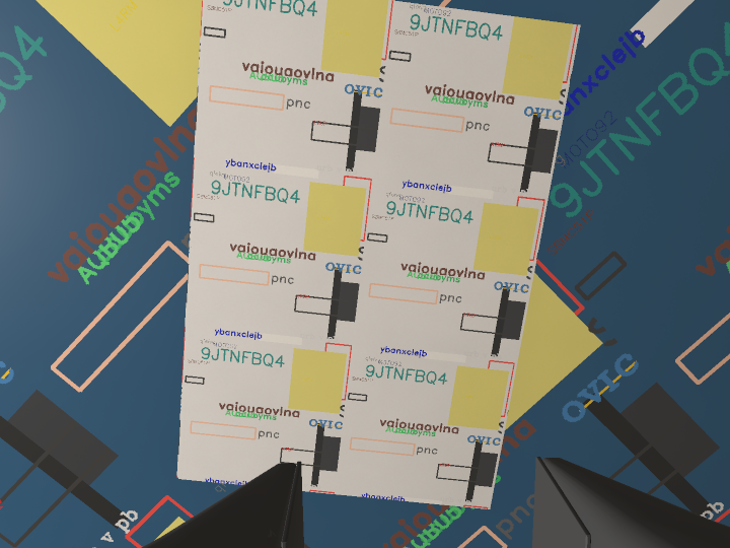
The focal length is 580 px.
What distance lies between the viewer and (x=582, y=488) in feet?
0.268

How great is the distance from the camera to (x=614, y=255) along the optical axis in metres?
0.248

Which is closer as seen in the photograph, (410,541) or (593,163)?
(593,163)

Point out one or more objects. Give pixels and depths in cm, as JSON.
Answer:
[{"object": "book", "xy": [364, 241], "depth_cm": 23.5}]

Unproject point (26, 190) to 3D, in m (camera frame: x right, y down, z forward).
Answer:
(-0.138, -0.034, 0.239)

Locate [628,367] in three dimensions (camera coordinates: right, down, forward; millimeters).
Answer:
(117, 42, 259)

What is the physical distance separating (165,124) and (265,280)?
0.074 metres

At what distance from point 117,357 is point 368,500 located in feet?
0.431

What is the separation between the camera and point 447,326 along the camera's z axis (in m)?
0.244

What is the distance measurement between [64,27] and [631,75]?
0.222m

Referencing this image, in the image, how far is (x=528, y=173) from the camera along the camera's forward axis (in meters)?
0.230

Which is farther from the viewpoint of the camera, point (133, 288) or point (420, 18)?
point (133, 288)

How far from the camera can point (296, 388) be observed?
9.81 inches

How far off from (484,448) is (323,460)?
0.232 feet

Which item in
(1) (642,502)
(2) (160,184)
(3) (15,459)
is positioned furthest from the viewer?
(3) (15,459)

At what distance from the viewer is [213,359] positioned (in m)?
0.246

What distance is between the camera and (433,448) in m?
0.256

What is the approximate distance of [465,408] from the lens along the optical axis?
25.2cm
